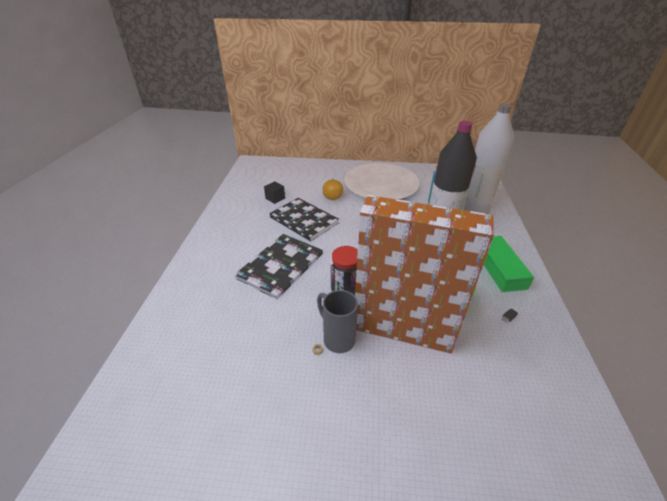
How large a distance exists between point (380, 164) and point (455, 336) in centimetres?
78.7

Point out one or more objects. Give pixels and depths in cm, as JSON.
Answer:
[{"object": "plate", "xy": [382, 180], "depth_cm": 125.1}, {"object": "bottle", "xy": [454, 169], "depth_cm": 86.6}, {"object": "block", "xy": [274, 192], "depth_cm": 112.3}, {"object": "box", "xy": [507, 267], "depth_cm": 86.0}]

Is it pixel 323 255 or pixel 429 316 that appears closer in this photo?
pixel 429 316

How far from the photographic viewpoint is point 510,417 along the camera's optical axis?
632mm

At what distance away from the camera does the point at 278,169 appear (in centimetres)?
132.3

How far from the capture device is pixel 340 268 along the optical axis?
0.786 meters

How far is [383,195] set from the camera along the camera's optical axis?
116.4cm

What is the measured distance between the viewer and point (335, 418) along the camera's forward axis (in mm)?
629

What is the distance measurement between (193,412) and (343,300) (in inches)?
13.07

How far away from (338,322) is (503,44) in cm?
100.0

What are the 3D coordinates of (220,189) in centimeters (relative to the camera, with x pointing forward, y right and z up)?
(121.1, -37.3, 20.0)

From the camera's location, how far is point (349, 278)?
795mm

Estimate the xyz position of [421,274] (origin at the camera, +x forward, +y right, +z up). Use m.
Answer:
(0.624, 0.150, -0.040)

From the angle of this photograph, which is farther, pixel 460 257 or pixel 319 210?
pixel 319 210

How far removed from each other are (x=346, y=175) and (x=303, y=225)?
12.61 inches

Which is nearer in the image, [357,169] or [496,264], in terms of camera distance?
[496,264]

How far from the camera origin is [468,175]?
879 millimetres

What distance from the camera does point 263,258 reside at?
92.7 cm
